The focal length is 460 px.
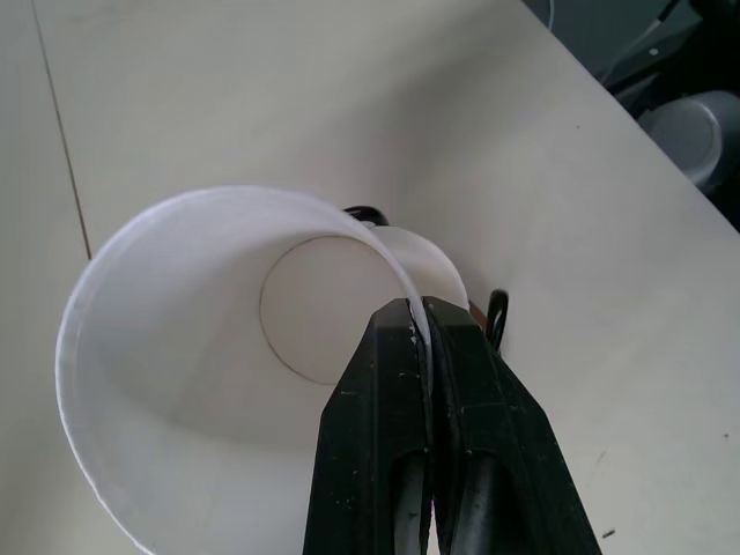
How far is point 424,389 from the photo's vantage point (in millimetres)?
68

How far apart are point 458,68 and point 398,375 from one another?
0.324 meters

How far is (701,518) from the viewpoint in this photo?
22.4cm

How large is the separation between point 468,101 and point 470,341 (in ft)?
0.956

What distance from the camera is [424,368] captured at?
74 mm

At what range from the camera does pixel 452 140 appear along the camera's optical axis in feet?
1.036

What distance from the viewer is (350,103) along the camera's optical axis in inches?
13.38

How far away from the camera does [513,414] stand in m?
0.063

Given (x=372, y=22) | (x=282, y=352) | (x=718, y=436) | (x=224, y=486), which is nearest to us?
(x=224, y=486)

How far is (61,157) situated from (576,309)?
1.348ft

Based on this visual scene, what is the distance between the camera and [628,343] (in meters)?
0.255

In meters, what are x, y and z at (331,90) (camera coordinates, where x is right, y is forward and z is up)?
(-0.030, 0.347, 0.144)

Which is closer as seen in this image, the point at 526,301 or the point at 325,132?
the point at 526,301

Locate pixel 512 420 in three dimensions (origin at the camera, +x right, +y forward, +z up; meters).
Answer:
(0.020, 0.063, -0.019)

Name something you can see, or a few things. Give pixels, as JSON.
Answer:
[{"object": "cup", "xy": [174, 347]}]

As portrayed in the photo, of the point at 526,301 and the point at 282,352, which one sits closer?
the point at 282,352

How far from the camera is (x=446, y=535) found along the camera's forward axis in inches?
2.62

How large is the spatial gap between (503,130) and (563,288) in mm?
119
